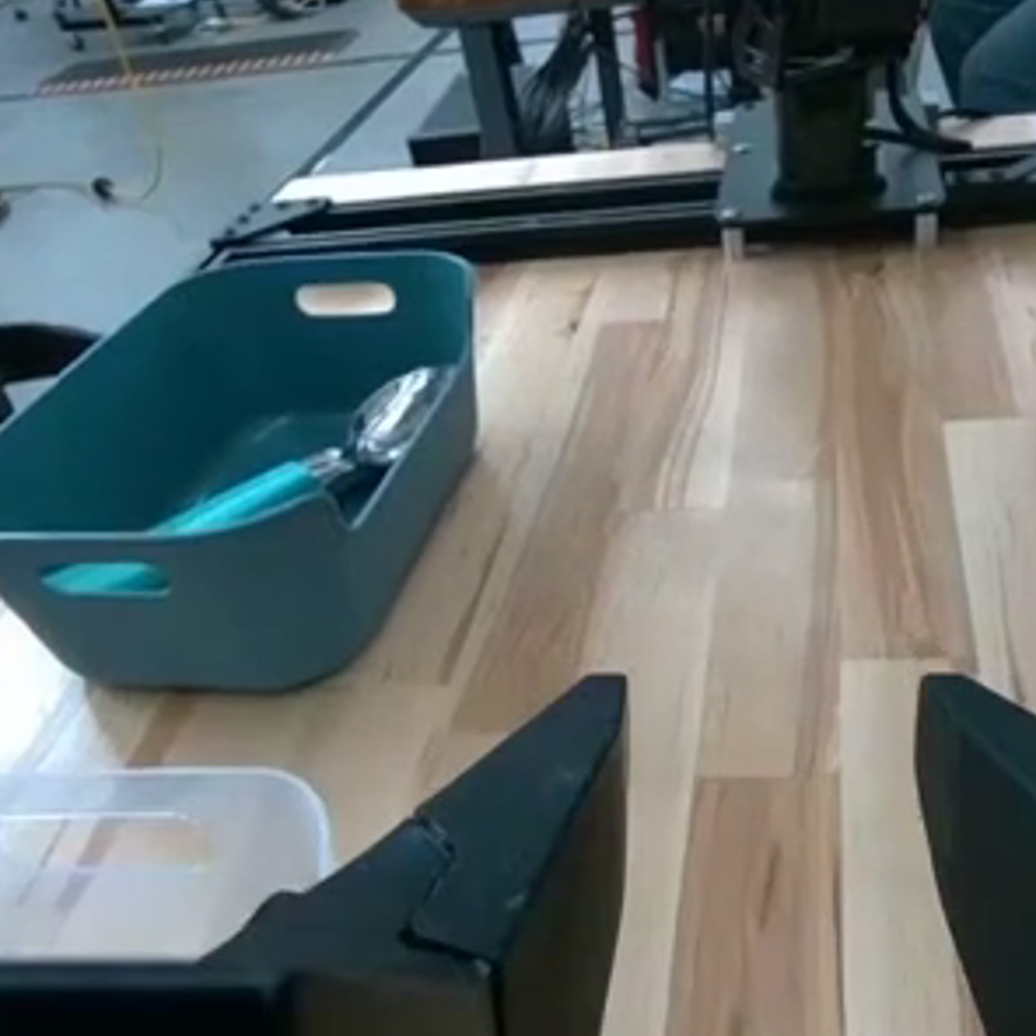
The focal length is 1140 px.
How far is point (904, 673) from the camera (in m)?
0.364
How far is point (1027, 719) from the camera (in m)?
0.094
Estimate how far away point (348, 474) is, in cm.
45.5
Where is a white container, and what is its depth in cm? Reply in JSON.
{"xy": [120, 866], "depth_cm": 34.0}
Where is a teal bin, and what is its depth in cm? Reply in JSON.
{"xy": [222, 386], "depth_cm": 51.8}
